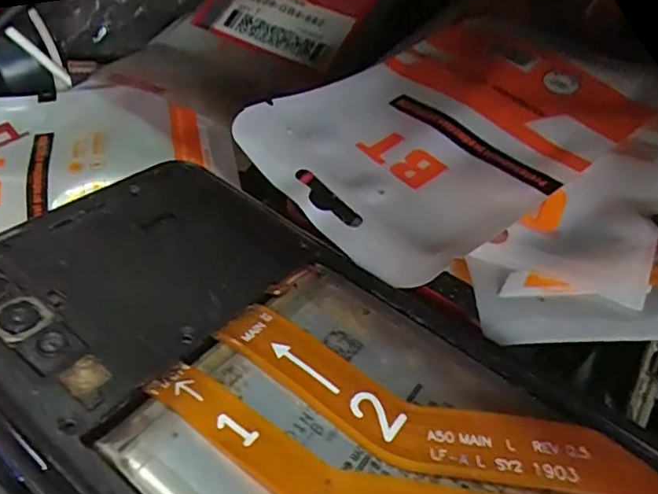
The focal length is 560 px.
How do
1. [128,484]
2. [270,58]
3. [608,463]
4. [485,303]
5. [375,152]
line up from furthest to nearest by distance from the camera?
[270,58] → [375,152] → [485,303] → [608,463] → [128,484]

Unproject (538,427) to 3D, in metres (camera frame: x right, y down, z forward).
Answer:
(0.036, 0.031, 0.100)

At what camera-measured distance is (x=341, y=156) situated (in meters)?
0.16

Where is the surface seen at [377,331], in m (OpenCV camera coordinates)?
(0.010, 0.017, 0.113)

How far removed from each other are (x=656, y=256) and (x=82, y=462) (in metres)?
0.13

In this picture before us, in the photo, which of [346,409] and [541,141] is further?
[541,141]

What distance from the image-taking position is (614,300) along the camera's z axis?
13.3 cm

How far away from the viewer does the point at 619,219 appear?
0.483ft

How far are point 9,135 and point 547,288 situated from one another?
0.18 m

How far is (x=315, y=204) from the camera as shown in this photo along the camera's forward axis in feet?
0.46

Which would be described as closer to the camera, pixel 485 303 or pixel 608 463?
pixel 608 463

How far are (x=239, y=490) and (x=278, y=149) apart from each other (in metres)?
0.09

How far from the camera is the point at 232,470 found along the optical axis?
0.271ft

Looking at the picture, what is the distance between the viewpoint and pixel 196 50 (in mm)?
232

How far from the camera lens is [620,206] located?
0.15 meters

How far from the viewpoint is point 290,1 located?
255mm

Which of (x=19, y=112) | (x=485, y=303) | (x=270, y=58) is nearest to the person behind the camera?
(x=485, y=303)

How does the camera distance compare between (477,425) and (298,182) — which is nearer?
(477,425)

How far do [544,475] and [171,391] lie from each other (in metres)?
0.06

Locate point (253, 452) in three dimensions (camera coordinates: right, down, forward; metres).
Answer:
(-0.012, 0.031, 0.085)

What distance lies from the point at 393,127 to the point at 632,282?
0.07 meters

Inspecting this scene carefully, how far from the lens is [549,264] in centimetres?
14.1

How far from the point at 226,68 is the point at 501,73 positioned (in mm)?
109
